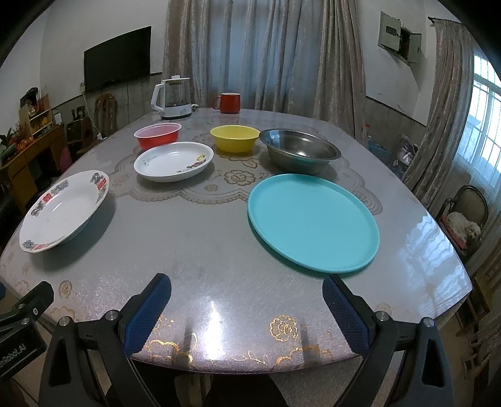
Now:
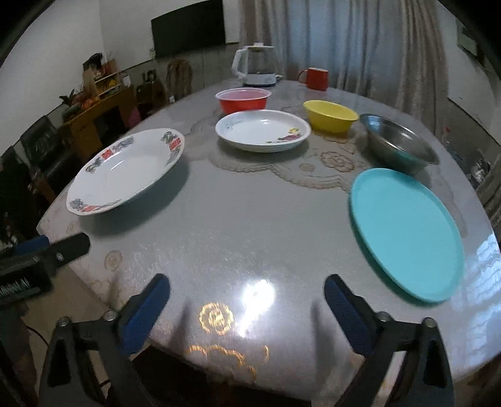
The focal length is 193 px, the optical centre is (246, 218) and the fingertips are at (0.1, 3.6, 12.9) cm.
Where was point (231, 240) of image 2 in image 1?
[153, 257]
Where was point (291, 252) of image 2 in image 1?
[203, 258]
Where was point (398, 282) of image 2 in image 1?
[305, 265]
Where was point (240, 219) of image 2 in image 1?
[158, 239]
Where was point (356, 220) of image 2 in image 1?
[254, 224]
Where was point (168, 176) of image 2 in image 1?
[98, 212]
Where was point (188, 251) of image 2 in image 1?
[122, 271]
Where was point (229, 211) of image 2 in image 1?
[149, 234]
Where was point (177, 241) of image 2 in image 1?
[112, 265]
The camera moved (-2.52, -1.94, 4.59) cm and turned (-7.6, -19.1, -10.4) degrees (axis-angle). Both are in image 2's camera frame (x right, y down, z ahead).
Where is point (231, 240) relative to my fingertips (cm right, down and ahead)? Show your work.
In image 1: (153, 257)
Lens distortion: too large to triangulate
Depth ~ 18.1 cm
Right of the camera = (x - centre x) * depth / focal length = (231 - 246) * 18.1 / 193 = -1.4 cm
Down from the camera = (y - centre y) * depth / focal length = (240 - 218) * 18.1 / 193 = 2.1 cm
Offset = (right, down, depth) - fingertips = (-1.4, 2.1, 18.1) - (0.1, 3.6, 12.9) = (-1.5, -1.5, 5.2) cm
Would the fingertips close on that exact spot? no
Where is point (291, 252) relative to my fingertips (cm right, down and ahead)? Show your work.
In image 1: (203, 258)
Lens distortion: too large to triangulate
Depth ~ 17.1 cm
Right of the camera ~ 4.2 cm
Down from the camera ~ 3.1 cm
Offset = (right, down, depth) - fingertips = (4.2, 3.1, 17.1) - (0.1, 3.6, 12.9) = (4.1, -0.5, 4.2) cm
Would the fingertips close on that exact spot? no
